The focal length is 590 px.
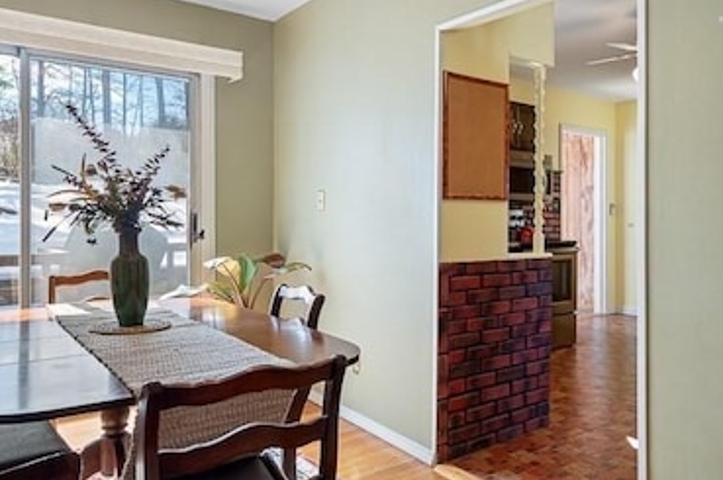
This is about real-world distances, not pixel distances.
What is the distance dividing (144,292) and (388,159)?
1479 mm

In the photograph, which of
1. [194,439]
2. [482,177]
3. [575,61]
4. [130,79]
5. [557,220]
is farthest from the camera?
[557,220]

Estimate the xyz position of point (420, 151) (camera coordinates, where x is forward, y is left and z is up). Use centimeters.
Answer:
(292, -30, 44)

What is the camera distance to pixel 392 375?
124 inches

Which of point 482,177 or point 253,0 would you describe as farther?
point 253,0

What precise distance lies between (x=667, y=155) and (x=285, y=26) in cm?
289

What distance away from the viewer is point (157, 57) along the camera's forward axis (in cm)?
366

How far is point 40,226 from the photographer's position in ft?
11.4

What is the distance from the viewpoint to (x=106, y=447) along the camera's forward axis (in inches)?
78.5

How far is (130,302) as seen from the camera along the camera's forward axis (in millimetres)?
2144

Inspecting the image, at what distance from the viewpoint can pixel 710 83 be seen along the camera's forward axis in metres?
1.74

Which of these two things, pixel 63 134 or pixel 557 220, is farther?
pixel 557 220

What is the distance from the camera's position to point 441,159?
2822mm

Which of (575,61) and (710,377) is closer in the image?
(710,377)

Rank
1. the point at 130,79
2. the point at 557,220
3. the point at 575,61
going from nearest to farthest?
the point at 130,79, the point at 575,61, the point at 557,220

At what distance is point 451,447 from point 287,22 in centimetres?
289

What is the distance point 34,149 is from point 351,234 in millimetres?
1861

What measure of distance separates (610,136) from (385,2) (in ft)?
15.8

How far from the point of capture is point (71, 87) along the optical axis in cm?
355

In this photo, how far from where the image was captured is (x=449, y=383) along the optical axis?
2.88 m

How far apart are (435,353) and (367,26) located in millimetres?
1815

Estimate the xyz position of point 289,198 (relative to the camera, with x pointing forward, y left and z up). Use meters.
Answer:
(4.05, 0.49, 0.29)

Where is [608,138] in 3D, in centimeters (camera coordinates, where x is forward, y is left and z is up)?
(695, -299, 124)
